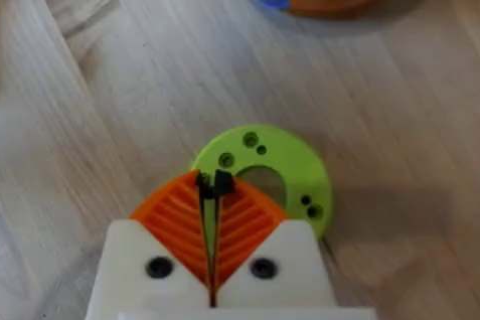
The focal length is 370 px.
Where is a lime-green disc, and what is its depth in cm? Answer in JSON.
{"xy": [256, 145], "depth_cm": 23.4}
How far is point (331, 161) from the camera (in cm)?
24.8
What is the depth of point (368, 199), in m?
0.24
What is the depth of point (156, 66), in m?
0.26
